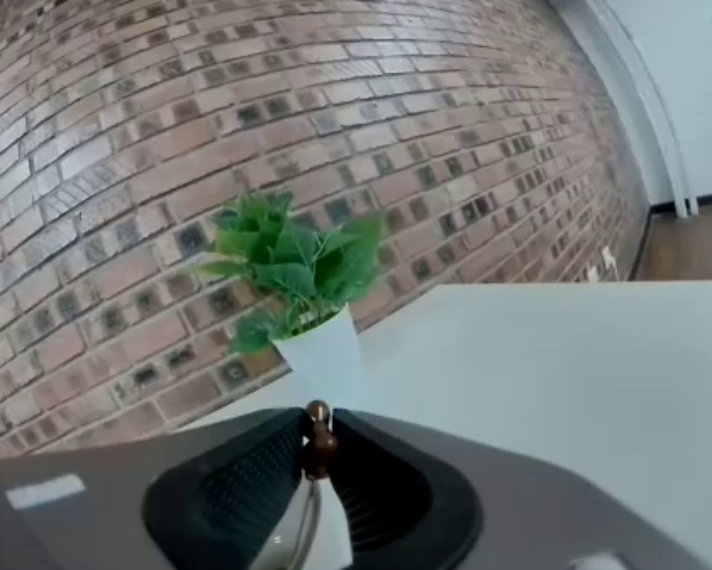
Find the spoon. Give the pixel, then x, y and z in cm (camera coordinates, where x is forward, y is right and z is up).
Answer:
[319, 441], at (9.6, -1.4, -6.6)

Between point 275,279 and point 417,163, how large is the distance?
0.447 meters

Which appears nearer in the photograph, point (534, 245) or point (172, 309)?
point (172, 309)

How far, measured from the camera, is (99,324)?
30.2 centimetres

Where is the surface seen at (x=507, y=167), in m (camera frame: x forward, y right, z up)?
(0.685, 0.462, 0.349)

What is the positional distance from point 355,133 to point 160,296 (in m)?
0.489

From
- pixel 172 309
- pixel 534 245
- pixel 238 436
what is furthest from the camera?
pixel 534 245

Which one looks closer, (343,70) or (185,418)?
(185,418)

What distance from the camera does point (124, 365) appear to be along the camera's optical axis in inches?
12.53

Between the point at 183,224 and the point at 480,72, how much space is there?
99.5cm

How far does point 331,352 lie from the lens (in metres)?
0.284

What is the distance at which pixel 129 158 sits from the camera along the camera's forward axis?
0.320 m

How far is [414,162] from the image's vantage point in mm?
547

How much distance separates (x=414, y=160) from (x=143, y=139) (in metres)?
0.557

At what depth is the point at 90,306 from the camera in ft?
0.971

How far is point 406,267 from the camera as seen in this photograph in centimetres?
53.0

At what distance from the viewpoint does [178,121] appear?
0.354 metres

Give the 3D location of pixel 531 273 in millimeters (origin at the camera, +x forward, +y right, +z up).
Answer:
(710, 533, 33)
